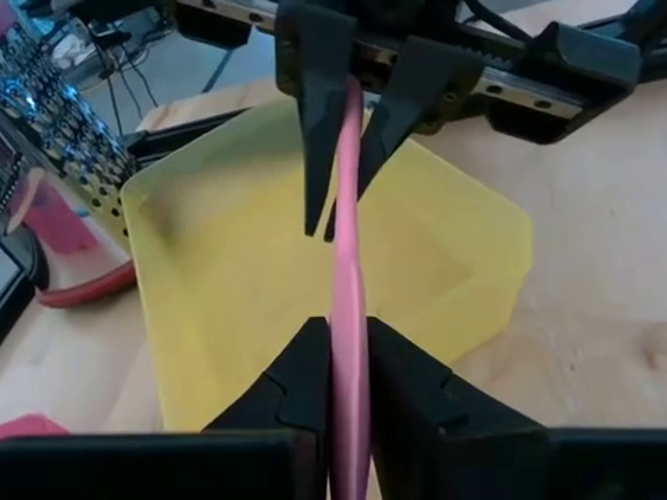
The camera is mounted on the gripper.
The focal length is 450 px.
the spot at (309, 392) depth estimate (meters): 0.068
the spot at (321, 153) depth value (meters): 0.163
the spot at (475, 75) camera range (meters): 0.163
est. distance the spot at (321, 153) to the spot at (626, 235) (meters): 0.195
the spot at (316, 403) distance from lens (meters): 0.065
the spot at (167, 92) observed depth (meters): 3.012
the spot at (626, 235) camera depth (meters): 0.262
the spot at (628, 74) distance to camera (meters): 0.162
